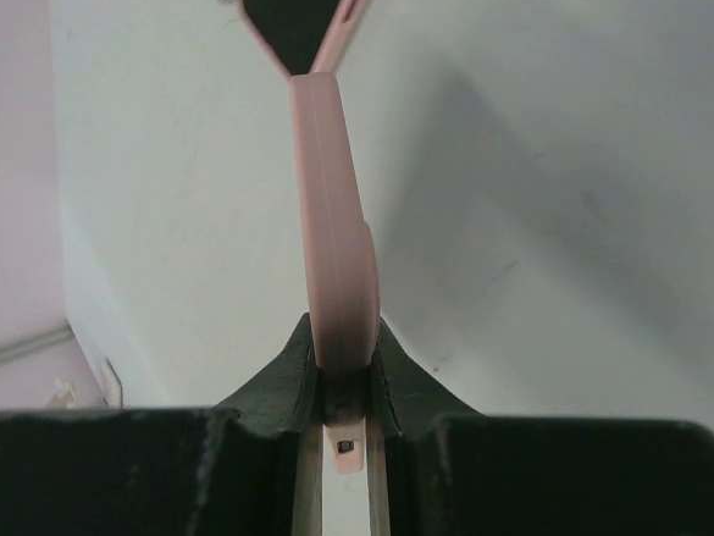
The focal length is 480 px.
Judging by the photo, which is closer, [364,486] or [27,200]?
[364,486]

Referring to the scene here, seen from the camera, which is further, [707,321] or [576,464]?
[707,321]

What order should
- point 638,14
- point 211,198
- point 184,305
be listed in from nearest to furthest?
point 638,14 < point 211,198 < point 184,305

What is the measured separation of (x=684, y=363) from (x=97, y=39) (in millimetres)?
502

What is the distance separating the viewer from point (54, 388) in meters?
0.940

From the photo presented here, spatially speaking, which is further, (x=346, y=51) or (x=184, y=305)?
(x=184, y=305)

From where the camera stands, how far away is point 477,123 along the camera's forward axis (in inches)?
7.29

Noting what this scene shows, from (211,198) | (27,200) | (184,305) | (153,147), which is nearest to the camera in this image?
(211,198)

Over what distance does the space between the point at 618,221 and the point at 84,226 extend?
676 millimetres

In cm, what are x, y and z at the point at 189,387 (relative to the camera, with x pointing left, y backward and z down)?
(18.7, -52.7, 13.4)

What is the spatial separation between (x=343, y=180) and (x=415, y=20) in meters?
0.127

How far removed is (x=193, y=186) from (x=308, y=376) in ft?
1.046

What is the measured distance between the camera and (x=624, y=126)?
149mm

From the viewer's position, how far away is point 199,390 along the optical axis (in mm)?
506

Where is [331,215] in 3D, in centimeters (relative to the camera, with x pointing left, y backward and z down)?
(0.5, -9.4, -1.0)

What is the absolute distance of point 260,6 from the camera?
0.241 m

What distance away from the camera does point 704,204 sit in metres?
0.140

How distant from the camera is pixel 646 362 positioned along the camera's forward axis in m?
0.165

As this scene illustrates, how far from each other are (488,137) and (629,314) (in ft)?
0.267

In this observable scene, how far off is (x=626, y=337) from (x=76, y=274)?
82.4 cm

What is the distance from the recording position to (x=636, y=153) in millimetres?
149

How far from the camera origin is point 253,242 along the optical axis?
335mm

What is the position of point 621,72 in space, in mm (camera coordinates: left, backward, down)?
(-81, -146, -60)
